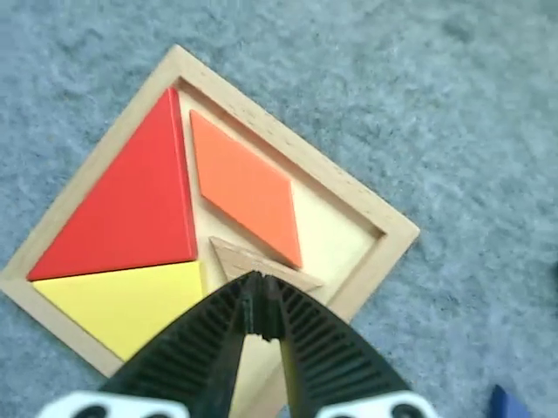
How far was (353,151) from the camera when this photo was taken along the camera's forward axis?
6.32 inches

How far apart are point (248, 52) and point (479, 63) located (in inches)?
3.70

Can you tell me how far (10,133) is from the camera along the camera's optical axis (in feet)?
0.554

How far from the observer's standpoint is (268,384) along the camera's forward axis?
6.25 inches

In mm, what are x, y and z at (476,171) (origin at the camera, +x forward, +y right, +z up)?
(157, 74, 15)

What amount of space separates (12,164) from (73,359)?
0.087 metres

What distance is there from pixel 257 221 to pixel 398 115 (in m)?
0.072

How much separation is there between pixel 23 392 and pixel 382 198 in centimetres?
17.2

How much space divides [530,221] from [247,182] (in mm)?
113

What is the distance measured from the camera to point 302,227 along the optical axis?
0.159 metres

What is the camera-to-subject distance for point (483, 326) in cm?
15.6

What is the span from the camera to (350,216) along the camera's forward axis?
0.155 m

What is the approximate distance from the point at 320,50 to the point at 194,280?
0.106 meters

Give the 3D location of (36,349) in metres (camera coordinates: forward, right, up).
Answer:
(0.166, -0.107, -0.059)

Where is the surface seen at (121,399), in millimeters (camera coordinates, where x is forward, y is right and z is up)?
(73, -31, -35)

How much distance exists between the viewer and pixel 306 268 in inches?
6.23

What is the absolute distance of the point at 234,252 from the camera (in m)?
0.159

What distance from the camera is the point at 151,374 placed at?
0.082m
